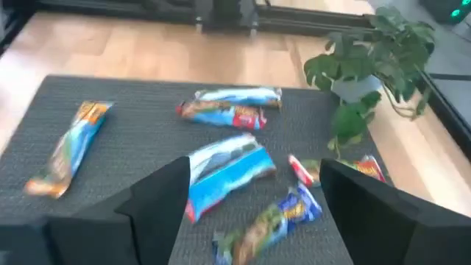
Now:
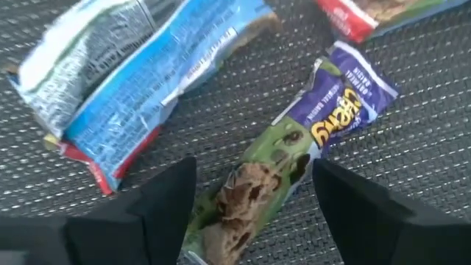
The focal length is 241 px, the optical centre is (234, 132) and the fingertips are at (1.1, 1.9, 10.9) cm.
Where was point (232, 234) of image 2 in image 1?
[245, 247]
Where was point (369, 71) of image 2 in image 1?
[311, 198]
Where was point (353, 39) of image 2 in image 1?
[306, 184]
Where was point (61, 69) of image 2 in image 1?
[196, 168]
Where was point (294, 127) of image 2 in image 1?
[277, 210]
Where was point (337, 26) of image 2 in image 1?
[300, 178]
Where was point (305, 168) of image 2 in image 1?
[279, 228]
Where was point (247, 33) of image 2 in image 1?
[264, 172]
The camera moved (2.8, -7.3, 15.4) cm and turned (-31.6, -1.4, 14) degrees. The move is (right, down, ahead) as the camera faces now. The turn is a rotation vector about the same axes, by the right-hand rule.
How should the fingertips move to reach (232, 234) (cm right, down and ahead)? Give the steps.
Match in image 1: (245, 247)
Lens distortion: small
Without the rotation = (245, 247) rotated by (31.6, 1.4, -14) degrees = (259, 101)
Shift in y = 101 - 234 = -133 px
Pixels from centre = 101 - 132 = -31 px
Depth = (focal length * move down - pixels from centre * move ahead) / shift = (241 * (-7.3) - (-31) * 15.4) / (-133) = (-1759.3 - (-477.4)) / (-133) = -1281.9 / (-133) = 9.6 cm
Right of the camera = (x - centre x) * depth / focal length = (232 - 234) * 9.6 / 241 = -0.1 cm
Down from the camera = (y - centre y) * depth / focal length = (234 - 132) * 9.6 / 241 = 4.1 cm
Offset = (right, down, depth) - fingertips = (-0.1, 4.1, 9.6) - (1.1, 1.9, 10.9) = (-1.2, 2.2, -1.3) cm
Is that point where the fingertips would close? maybe
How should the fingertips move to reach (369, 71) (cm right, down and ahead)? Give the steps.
Match in image 1: (311, 198)
Lens distortion: small
Without the rotation = (311, 198) rotated by (31.6, 1.4, -14) degrees = (317, 40)
Shift in x = 317 - 369 = -52 px
Pixels from centre = 317 - 234 = 83 px
Depth = (focal length * move right - pixels from centre * move ahead) / shift = (241 * 2.8 - 83 * 15.4) / (-52) = (674.8 - 1278.2) / (-52) = -603.4 / (-52) = 11.6 cm
Right of the camera = (x - centre x) * depth / focal length = (369 - 234) * 11.6 / 241 = 6.5 cm
Down from the camera = (y - centre y) * depth / focal length = (71 - 132) * 11.6 / 241 = -2.9 cm
Offset = (right, down, depth) - fingertips = (6.5, -2.9, 11.6) - (1.1, 1.9, 10.9) = (5.4, -4.8, 0.7) cm
Is that point where the fingertips would close? no
